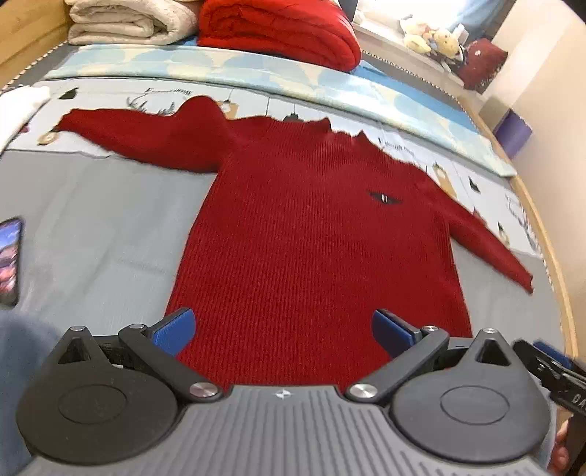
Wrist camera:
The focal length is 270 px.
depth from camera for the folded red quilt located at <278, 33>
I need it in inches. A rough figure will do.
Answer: Close to 27 in.
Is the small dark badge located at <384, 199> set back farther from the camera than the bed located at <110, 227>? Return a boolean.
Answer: true
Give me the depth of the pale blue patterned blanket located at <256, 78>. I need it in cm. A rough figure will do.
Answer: That's 65 cm.
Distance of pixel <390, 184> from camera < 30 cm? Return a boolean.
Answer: false
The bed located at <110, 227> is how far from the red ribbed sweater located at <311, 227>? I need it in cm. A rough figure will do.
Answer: It's about 31 cm.
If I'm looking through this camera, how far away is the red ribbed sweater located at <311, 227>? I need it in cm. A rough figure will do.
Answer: Around 43 cm.
